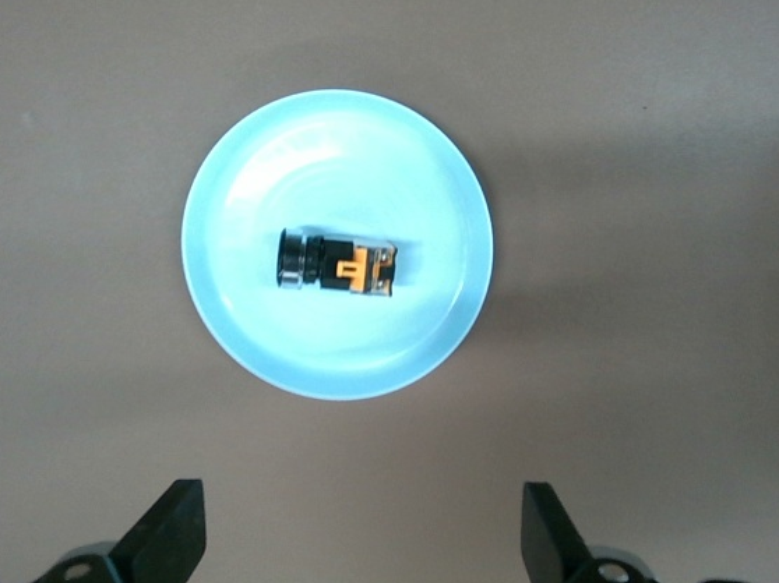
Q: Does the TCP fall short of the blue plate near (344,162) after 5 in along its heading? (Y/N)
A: Y
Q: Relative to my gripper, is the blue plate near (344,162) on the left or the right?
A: left
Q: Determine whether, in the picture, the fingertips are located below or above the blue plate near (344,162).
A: below
